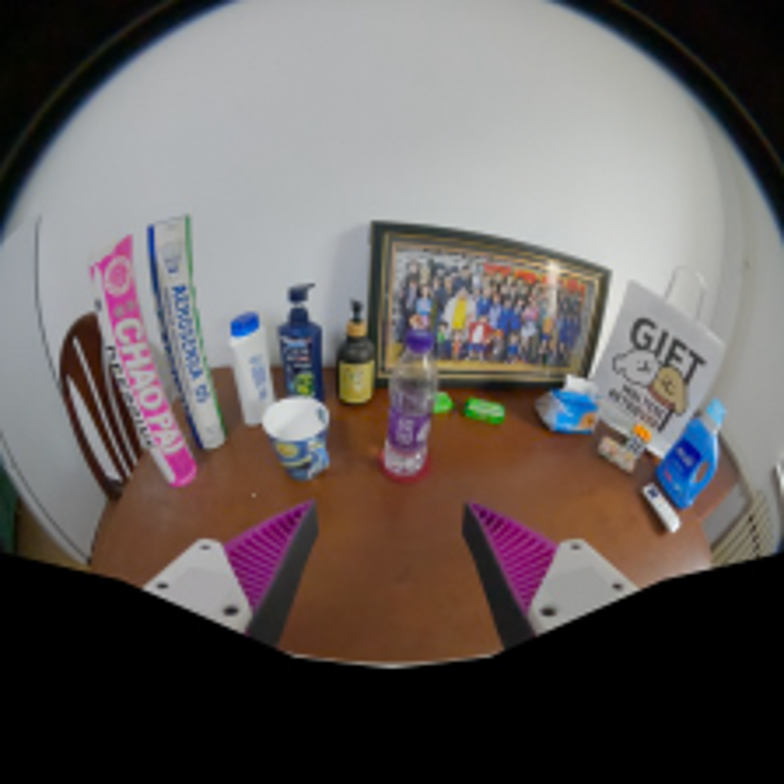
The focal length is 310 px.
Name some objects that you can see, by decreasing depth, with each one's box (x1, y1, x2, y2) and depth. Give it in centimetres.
- framed group photo: [368, 220, 609, 388]; 62.7 cm
- green small packet: [434, 392, 455, 413]; 61.5 cm
- green small packet: [466, 399, 504, 424]; 60.0 cm
- blue tissue pack: [536, 388, 598, 434]; 57.0 cm
- dark blue pump bottle: [276, 284, 326, 402]; 49.1 cm
- white paper cup: [262, 396, 329, 480]; 44.9 cm
- white bottle: [228, 312, 273, 427]; 44.7 cm
- clear plastic water bottle: [382, 329, 438, 480]; 37.7 cm

